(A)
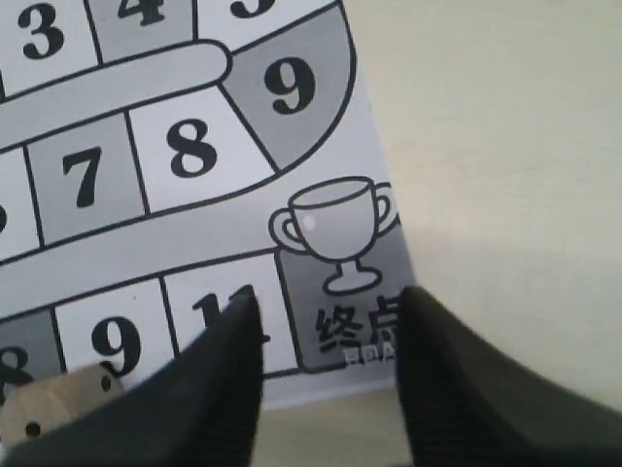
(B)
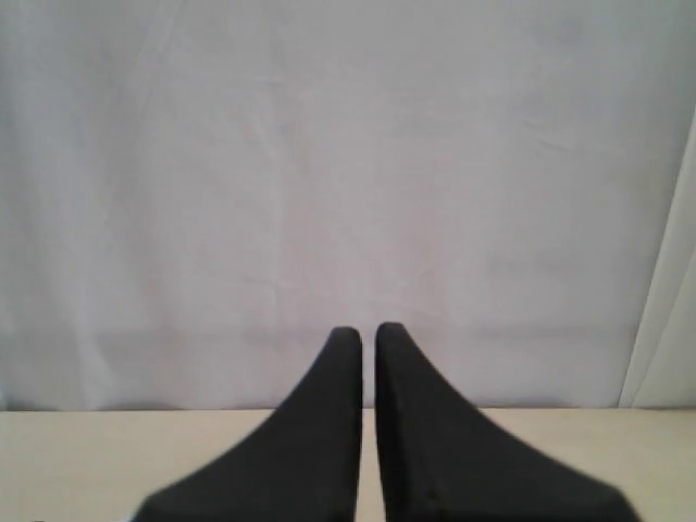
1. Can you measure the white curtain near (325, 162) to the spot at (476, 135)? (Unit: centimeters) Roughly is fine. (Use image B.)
18 centimetres
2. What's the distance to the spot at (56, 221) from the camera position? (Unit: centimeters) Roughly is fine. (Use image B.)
68 centimetres
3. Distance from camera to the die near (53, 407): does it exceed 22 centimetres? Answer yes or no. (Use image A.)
No
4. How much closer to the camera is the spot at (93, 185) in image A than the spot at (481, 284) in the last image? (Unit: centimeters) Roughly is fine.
50 centimetres
